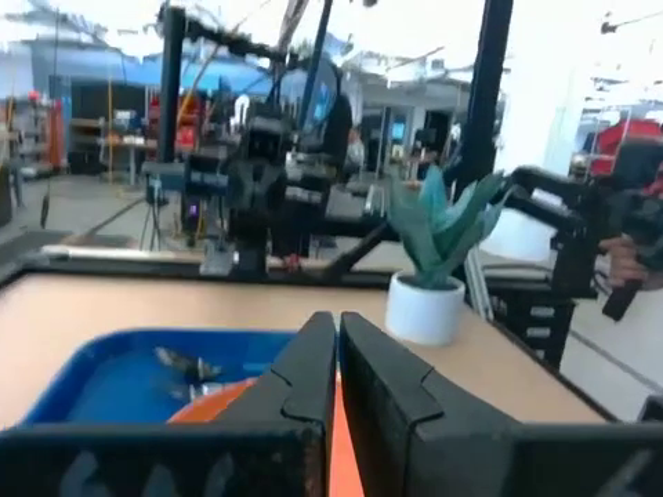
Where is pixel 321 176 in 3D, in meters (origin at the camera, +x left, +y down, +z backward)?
(0.015, -0.095, -0.591)

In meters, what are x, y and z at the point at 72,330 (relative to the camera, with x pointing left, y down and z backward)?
(0.331, 0.105, -0.544)

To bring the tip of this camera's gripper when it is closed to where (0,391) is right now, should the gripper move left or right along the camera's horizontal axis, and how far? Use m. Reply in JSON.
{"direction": "left", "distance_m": 0.326}

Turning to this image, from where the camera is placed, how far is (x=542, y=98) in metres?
3.697

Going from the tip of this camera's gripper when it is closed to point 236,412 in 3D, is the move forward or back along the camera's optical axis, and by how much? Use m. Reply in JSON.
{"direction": "back", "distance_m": 0.051}

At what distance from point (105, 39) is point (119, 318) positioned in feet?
17.134

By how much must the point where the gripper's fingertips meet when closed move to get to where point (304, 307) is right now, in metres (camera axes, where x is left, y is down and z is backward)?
(0.045, 0.072, -0.589)

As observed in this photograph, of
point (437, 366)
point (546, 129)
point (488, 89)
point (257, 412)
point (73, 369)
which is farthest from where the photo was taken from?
point (546, 129)

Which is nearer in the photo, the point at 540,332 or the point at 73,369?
the point at 73,369

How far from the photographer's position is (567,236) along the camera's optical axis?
2.831 ft

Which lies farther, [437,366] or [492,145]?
[492,145]

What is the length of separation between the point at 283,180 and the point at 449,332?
303 millimetres

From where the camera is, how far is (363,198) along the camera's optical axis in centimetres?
134.0

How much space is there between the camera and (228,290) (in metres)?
0.732

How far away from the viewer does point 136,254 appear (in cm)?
83.2

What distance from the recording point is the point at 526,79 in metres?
3.685

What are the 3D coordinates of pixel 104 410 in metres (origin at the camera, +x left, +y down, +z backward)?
(0.211, 0.151, -0.397)

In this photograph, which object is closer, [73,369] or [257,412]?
[257,412]

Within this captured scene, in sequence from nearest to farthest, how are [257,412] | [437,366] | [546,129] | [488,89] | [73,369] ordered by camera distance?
1. [257,412]
2. [73,369]
3. [437,366]
4. [488,89]
5. [546,129]

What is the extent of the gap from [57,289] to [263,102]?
42.7 centimetres

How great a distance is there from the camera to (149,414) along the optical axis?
40.0cm

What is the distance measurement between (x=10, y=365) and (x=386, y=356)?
1.735 ft

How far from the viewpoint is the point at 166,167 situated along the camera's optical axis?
1149 mm

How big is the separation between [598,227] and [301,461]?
921mm

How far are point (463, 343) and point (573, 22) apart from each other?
3.825m

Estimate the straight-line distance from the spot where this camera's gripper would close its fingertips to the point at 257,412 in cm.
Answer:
5.1

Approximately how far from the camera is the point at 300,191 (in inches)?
23.42
